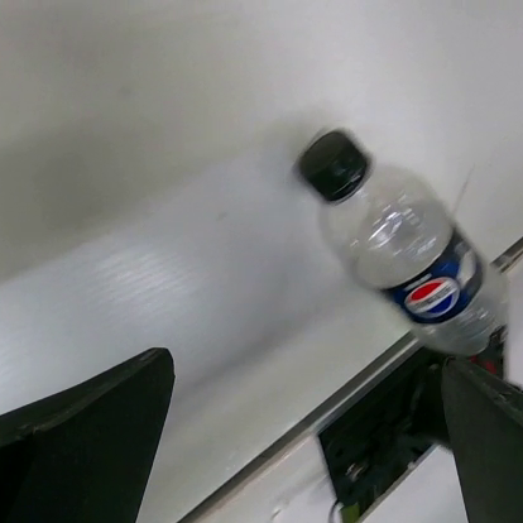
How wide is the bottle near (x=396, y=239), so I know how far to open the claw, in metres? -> 0.056 metres
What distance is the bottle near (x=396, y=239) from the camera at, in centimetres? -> 23.7 centimetres
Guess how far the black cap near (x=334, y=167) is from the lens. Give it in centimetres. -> 21.3 centimetres
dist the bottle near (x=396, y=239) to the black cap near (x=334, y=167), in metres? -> 0.047 metres
